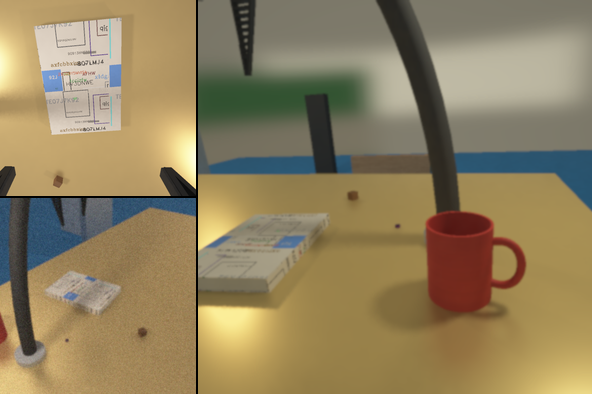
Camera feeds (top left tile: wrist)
What lateral and vertical jog brings the TCP onto the line toward the block? (in inches) No need to be exact. Use a full sentence.
The planar move that aligns the end effector with the block is 3in to the left and 12in down.
how far from the book are the gripper tips right now
(in inches) No need to be exact. Use a full sentence.
The straight-line distance between the gripper tips and the book is 10in.
how far ahead of the gripper tips is the block along its axis
(in inches) No need to be exact. Use a full sentence.
The along-axis distance from the fingertips to the block works out to 11in.
